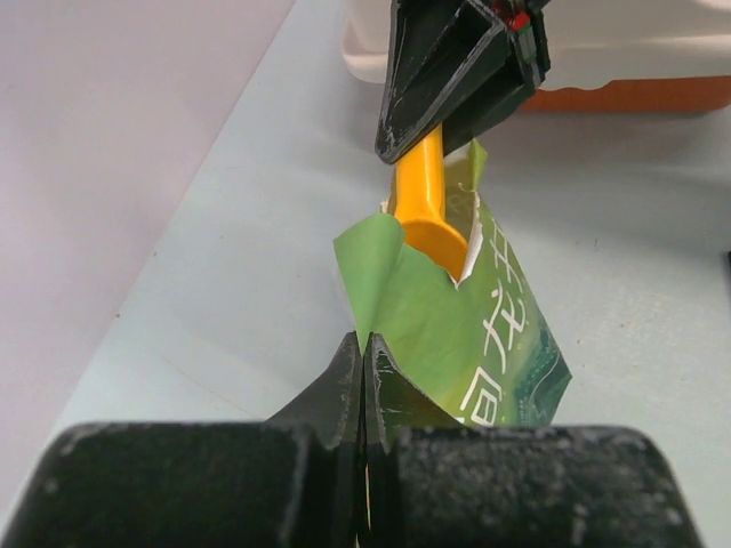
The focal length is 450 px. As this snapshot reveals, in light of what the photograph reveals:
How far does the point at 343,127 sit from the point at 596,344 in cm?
36.5

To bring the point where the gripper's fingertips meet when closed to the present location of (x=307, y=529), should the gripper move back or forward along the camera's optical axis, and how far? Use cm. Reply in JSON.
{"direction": "back", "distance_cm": 11.0}

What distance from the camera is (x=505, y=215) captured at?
44.1 cm

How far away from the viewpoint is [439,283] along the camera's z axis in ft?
0.622

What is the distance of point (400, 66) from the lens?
0.774 feet

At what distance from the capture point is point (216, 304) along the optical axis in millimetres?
532

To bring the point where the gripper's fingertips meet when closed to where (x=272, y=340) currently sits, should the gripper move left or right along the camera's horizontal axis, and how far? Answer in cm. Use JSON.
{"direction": "left", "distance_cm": 10.5}

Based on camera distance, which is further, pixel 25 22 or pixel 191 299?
pixel 191 299

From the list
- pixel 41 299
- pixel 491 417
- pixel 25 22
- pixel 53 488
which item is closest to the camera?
pixel 53 488

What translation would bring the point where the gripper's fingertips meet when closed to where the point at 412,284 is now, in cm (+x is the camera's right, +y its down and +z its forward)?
(1.9, -1.5, 3.0)

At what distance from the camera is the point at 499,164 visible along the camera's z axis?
0.457 m

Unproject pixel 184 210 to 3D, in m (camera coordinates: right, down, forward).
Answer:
(-0.247, -0.089, 0.594)

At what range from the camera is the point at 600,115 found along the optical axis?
43.7 cm

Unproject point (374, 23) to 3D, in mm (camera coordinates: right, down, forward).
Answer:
(4, -240, 418)

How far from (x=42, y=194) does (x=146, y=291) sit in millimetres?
160

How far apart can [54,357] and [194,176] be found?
0.966 ft

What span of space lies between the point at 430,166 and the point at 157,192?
19.20 inches

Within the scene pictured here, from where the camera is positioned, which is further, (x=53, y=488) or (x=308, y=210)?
(x=308, y=210)

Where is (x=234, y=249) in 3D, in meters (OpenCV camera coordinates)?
(-0.165, -0.034, 0.545)

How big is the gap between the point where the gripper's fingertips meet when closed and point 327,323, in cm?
32.9

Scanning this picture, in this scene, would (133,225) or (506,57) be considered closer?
(506,57)

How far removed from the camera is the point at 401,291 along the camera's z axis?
0.573 feet

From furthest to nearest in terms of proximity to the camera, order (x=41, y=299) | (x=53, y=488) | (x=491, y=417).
(x=41, y=299) → (x=491, y=417) → (x=53, y=488)

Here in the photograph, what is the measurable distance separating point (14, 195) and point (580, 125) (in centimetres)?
58.5

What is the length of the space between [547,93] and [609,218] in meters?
0.136

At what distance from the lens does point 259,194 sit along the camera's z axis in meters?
0.555

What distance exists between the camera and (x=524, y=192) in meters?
0.441
